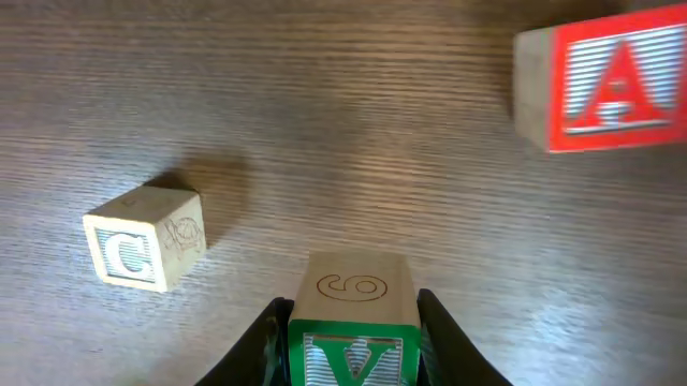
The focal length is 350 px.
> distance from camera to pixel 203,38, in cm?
12.4cm.
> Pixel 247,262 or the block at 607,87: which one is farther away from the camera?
Pixel 247,262.
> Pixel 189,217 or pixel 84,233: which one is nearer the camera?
Pixel 189,217.
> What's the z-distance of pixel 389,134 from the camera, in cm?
12.5cm.
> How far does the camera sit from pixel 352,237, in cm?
14.3cm.
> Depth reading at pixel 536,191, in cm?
12.3cm.
